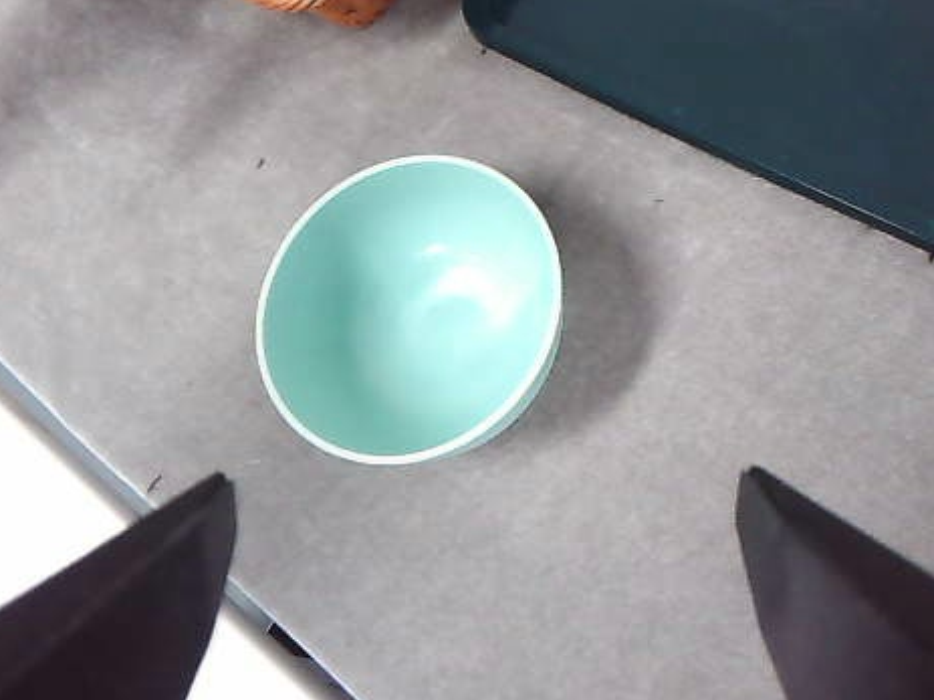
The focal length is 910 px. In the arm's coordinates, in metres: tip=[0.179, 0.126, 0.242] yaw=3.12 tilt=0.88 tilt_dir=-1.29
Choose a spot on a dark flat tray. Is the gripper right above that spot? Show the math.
Dark flat tray: pixel (815, 1)
Where the gripper would land: (700, 640)
Offset right in the picture ≈ 0.073 m
Offset up in the picture ≈ 0.248 m
Picture right, in the arm's axes = (cos(yaw), sin(yaw)) = (cos(3.12), sin(3.12)) = (-1.000, 0.022)
Picture up, in the arm's axes = (-sin(yaw), cos(yaw)) = (-0.022, -1.000)
Move = offset right × picture right + offset up × picture up = 0.073 × (-1.000, 0.022) + 0.248 × (-0.022, -1.000) = (-0.078, -0.246) m
Target = tip + move = (0.179, 0.126) + (-0.078, -0.246) = (0.101, -0.120) m
Distance to move = √((-0.078)² + (-0.246)²) = 0.258 m
Lined up (within 0.02 m)? 0.258 ≥ 0.02, so no
